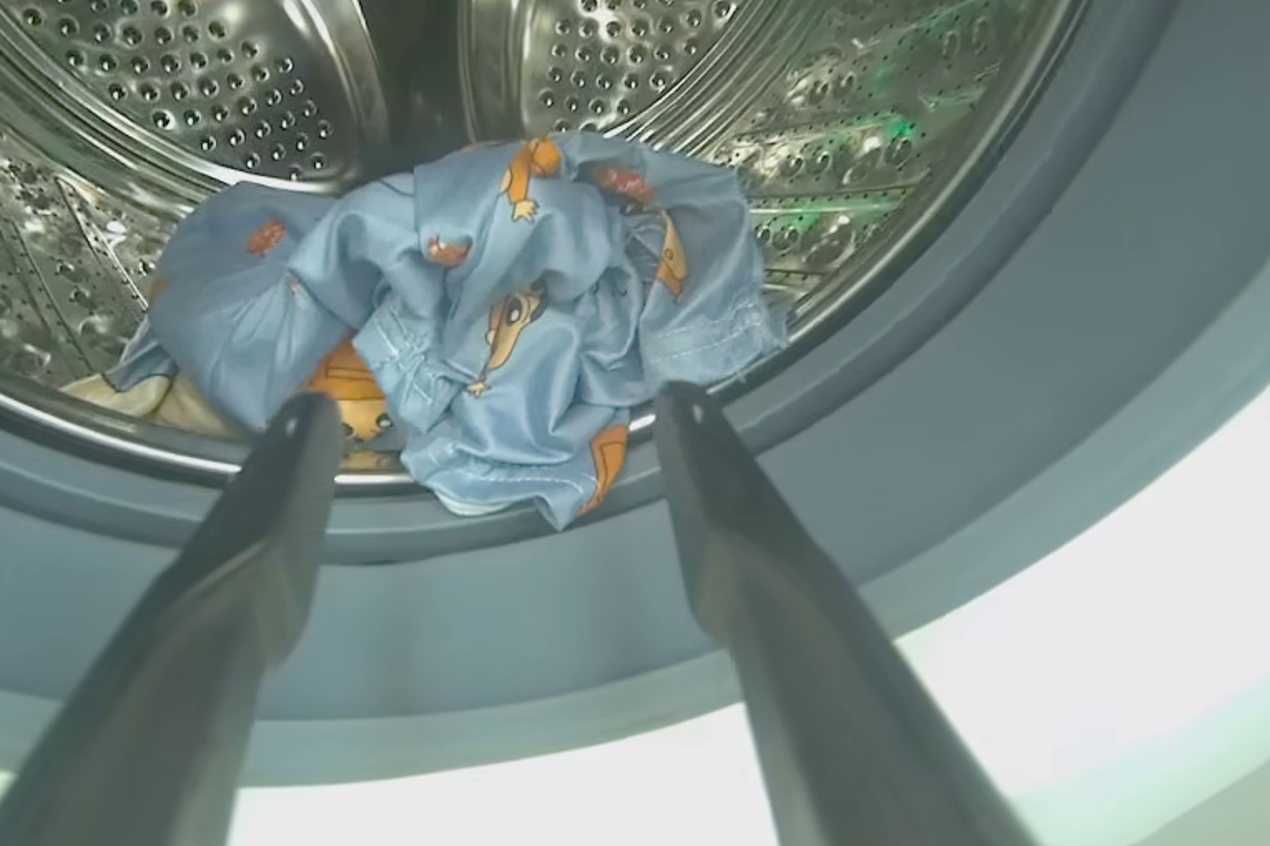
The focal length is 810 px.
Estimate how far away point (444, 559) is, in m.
0.220
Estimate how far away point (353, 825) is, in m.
0.211
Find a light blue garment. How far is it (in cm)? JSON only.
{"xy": [539, 275], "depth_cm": 21.8}
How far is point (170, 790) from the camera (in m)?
0.061
